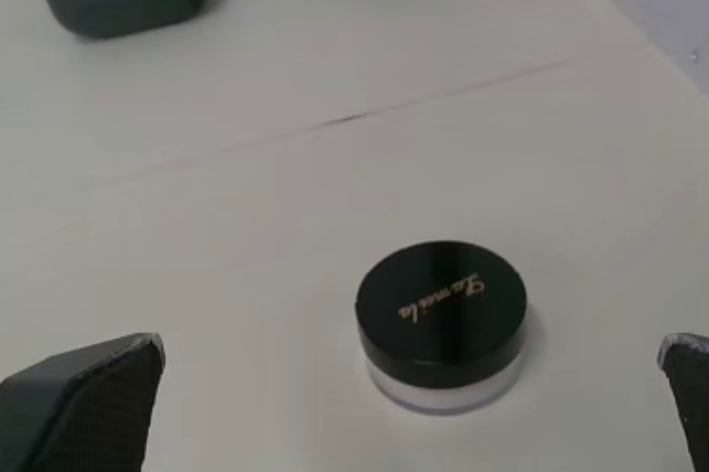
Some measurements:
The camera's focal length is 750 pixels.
> Give the depth of the black-lidded compact seen at (442, 303) relative to the camera. Give it in inches. Number only.
8.9
> Can you estimate how wide the black-lidded compact seen at (442, 303) actually is, in inches? Number only.
1.9
